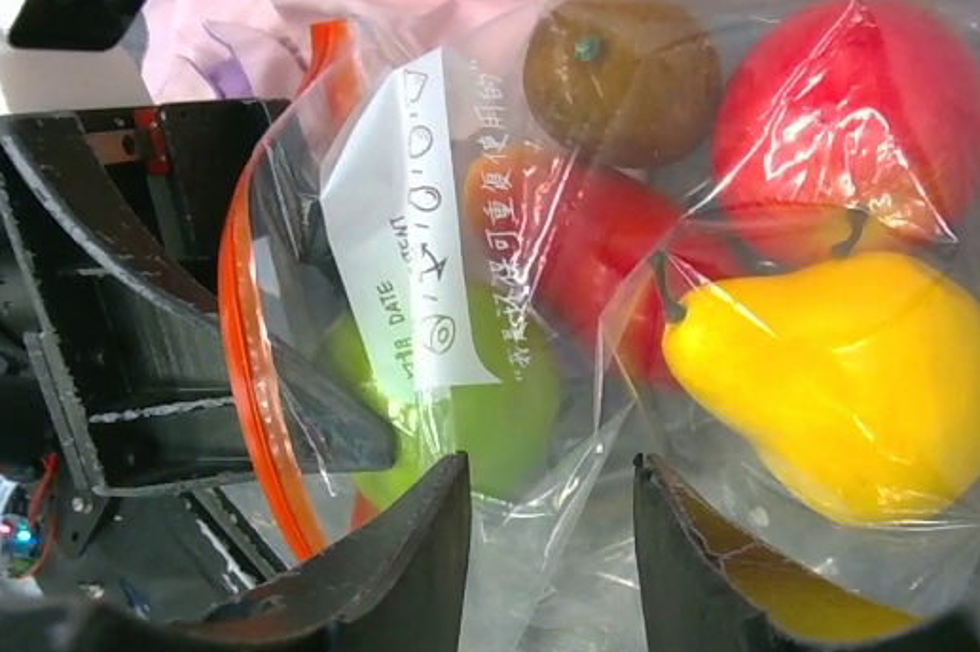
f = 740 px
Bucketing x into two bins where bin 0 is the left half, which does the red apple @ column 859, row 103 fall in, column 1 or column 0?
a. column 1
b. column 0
a
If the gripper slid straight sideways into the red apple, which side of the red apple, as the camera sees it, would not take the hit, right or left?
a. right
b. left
a
